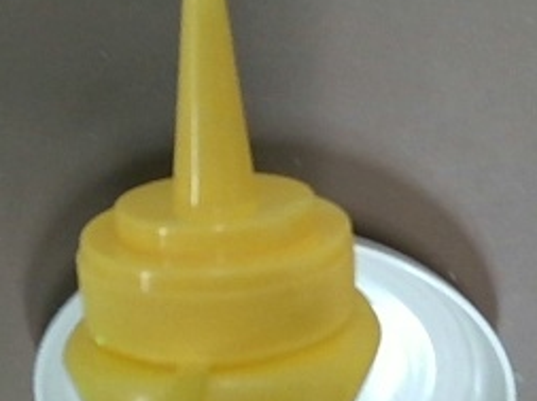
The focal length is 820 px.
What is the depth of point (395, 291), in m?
0.33
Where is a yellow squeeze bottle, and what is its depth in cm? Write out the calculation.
Location: (228, 312)
Edge pixels: (66, 352), (359, 385)
Size in pixels = √((359 − 66)² + (385 − 352)²) = 295 px
Real size ≈ 4.1 cm
Depth = focal length × real size ÷ size in pixels = 820 × 4.1 ÷ 295 = 11.4 cm
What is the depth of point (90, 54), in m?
0.27
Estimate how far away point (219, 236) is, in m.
0.11
